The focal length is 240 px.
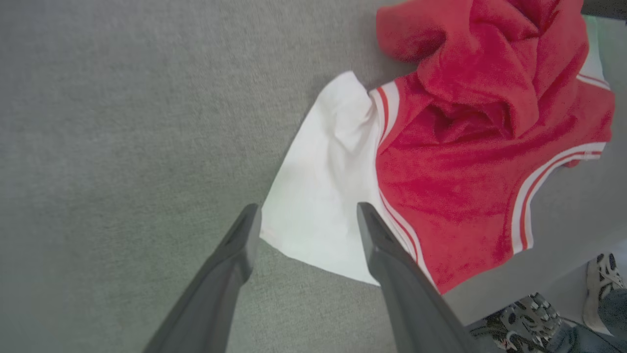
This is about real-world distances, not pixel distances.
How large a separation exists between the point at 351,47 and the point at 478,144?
0.119 m

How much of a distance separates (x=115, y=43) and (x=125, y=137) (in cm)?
6.2

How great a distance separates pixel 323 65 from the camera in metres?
0.172

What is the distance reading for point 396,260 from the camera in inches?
2.82

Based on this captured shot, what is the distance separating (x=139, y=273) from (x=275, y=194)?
9.6 centimetres

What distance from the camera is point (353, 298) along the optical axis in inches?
7.19

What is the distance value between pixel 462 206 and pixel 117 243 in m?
0.238

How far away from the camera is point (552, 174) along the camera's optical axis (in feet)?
0.762

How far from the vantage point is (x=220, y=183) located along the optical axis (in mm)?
156

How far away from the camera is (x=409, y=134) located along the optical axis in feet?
0.558

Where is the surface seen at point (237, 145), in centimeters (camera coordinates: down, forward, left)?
(-1.6, 16.0, 5.0)

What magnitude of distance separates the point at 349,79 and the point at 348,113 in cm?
2.2

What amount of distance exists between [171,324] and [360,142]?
132mm

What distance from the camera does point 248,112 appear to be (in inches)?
6.43

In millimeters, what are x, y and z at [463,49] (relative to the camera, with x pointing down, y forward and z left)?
(-69, 135, -87)

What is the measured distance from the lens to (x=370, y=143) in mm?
154

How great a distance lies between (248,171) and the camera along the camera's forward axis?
0.160 m

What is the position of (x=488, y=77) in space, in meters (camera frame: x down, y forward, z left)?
(-0.054, 0.138, -0.104)
